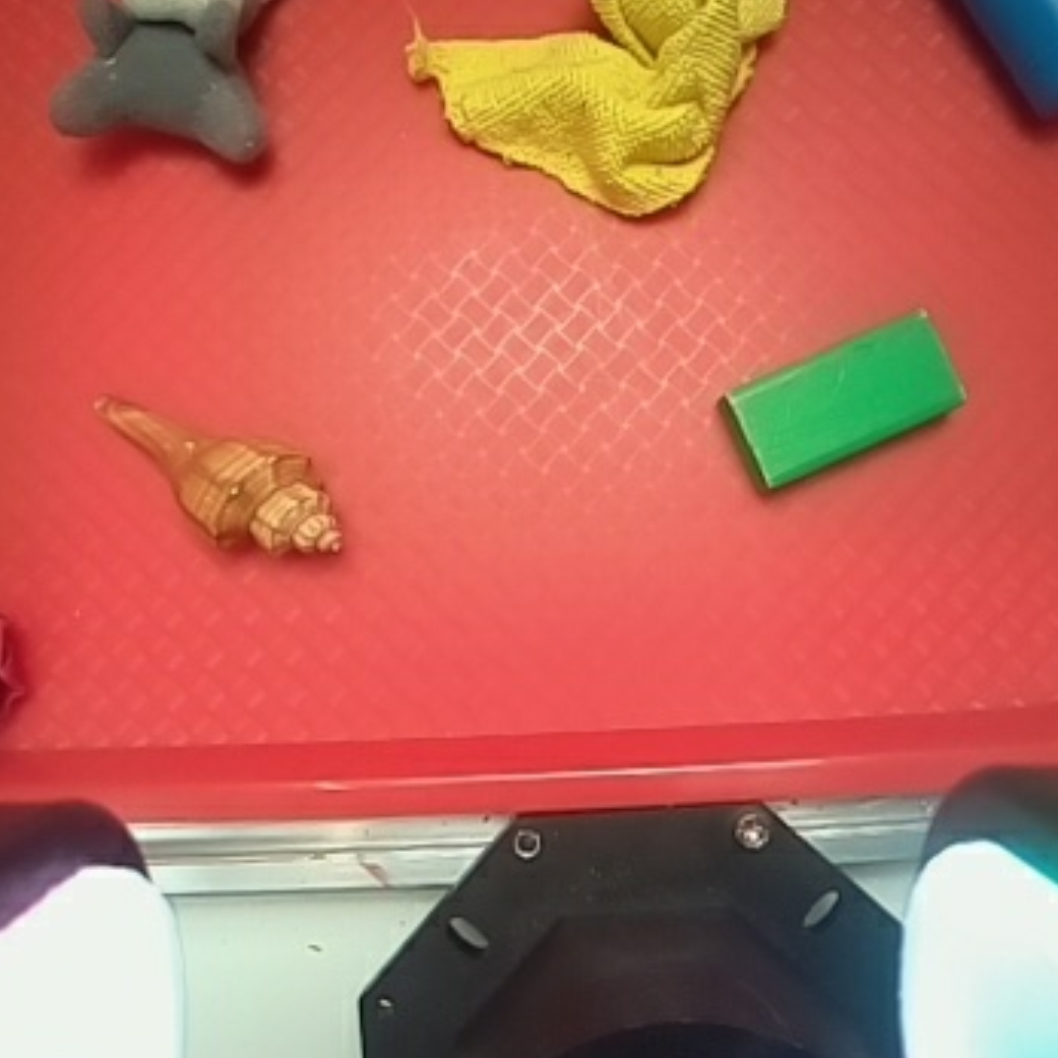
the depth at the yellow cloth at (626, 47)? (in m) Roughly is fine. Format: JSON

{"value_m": 0.30}

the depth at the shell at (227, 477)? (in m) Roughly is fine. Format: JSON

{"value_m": 0.28}

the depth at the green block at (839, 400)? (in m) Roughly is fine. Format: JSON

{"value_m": 0.28}

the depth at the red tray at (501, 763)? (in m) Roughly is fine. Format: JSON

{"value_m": 0.27}

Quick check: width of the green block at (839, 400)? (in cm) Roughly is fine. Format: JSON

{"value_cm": 3}

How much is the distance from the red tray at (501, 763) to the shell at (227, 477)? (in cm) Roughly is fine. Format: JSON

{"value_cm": 11}

